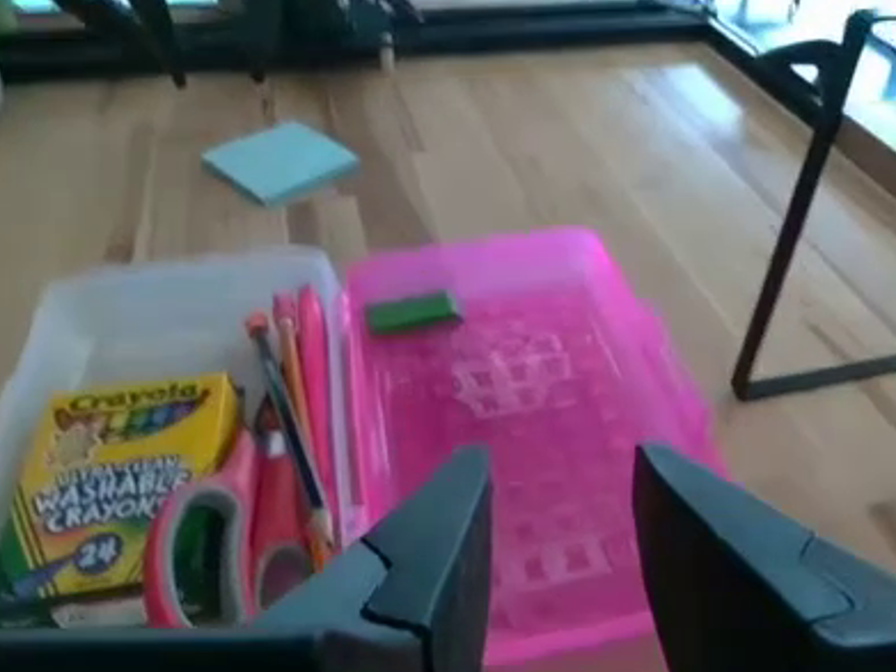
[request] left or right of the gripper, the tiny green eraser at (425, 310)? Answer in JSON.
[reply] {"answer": "left"}
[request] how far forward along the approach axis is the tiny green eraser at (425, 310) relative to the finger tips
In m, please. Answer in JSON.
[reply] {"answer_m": 0.270}
